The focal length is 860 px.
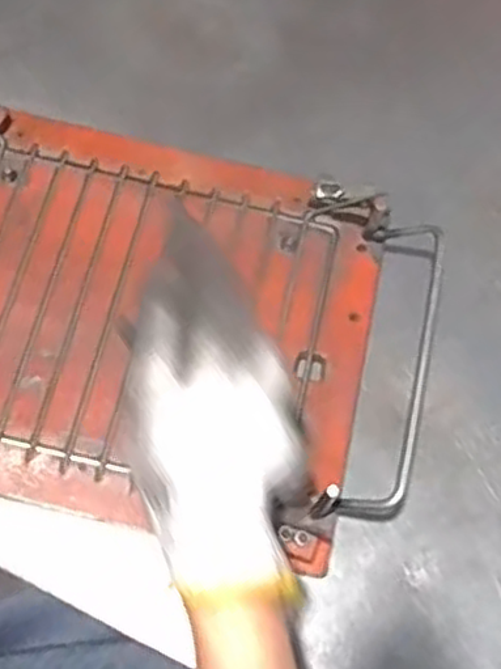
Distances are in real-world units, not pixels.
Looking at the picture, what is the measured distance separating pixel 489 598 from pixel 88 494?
0.749 ft

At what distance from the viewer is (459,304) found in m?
0.548

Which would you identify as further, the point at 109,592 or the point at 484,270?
the point at 484,270

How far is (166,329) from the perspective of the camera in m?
0.369

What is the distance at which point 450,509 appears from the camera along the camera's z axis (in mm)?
497

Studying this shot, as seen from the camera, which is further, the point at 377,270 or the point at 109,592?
the point at 377,270

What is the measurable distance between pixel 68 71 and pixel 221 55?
0.359 feet

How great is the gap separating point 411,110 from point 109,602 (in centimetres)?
38.3

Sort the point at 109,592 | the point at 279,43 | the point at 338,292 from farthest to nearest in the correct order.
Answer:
the point at 279,43 → the point at 338,292 → the point at 109,592

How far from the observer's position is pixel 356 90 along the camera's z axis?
1.979ft

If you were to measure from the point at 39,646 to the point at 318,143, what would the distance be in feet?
1.276

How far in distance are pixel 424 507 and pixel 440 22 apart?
1.181 ft

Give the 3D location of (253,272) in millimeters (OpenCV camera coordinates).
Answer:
(1, -38, 526)

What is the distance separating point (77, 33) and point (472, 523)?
1.396 ft

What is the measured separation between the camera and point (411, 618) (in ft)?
1.548

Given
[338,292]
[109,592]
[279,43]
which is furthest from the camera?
[279,43]

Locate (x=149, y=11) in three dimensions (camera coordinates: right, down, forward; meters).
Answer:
(-0.073, -0.235, 0.615)

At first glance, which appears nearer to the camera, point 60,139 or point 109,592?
point 109,592

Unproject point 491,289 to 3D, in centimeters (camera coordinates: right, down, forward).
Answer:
(15.5, -2.9, 55.7)

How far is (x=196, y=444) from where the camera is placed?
1.185 feet

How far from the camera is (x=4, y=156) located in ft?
1.780

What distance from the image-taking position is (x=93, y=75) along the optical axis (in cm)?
59.8

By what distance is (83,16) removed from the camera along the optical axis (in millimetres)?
613
